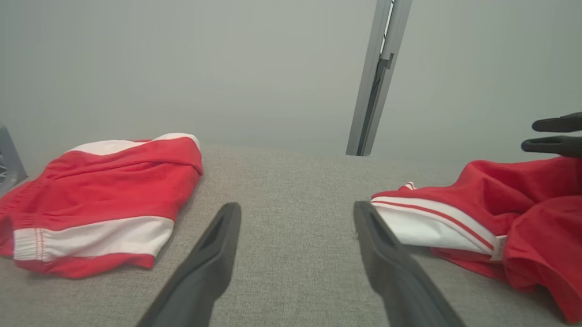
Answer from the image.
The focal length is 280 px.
Prompt: How far away does the spot at pixel (x=31, y=75) sit from the point where this was shot?
Response: 69.8 centimetres

Prompt: Could you estimate how much farther the spot at pixel (x=85, y=86) is from the camera than the spot at pixel (x=6, y=211)?
Response: 48.6 centimetres

Prompt: Give the 3D distance separating the spot at pixel (x=31, y=75) and the spot at pixel (x=37, y=255).
Response: 73.1 centimetres

Prompt: What's the camera's distance to the spot at pixel (x=417, y=6)?
Response: 61.4 centimetres

Prompt: What's the distance from my viewpoint to the spot at pixel (x=169, y=127)?
Response: 74.6 centimetres

Prompt: how far away is the spot at pixel (x=37, y=255) from the camera in this shot
Response: 19.3 centimetres

Prompt: The spot at pixel (x=358, y=308) is how far from the spot at pixel (x=85, y=86)?
Response: 80.4 centimetres

Prompt: please estimate depth for the spot at pixel (x=358, y=308)
Response: 19.8 centimetres

